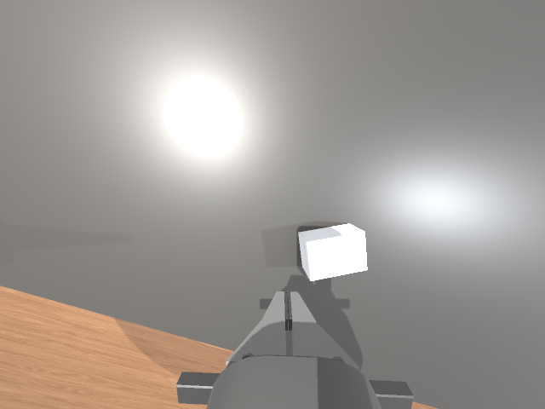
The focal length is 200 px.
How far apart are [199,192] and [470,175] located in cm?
34.7

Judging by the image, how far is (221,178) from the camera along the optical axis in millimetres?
228

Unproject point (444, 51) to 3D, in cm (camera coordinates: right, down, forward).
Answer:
(20.0, -17.8, 23.3)

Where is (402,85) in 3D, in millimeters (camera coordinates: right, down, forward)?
(152, -139, 234)

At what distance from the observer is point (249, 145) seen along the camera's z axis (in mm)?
225

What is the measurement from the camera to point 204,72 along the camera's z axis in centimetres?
20.8

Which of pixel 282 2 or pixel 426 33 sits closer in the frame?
pixel 282 2

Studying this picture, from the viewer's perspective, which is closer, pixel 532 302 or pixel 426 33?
pixel 426 33

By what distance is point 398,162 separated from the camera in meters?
0.249

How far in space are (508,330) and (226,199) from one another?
48.1 cm

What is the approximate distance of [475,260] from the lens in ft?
0.942

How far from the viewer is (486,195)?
10.69 inches

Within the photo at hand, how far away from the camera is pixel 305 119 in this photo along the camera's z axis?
8.97 inches

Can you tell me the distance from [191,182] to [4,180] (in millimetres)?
182

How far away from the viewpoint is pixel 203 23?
0.201 meters

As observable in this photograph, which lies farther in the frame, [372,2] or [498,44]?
[498,44]

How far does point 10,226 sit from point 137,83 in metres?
0.201
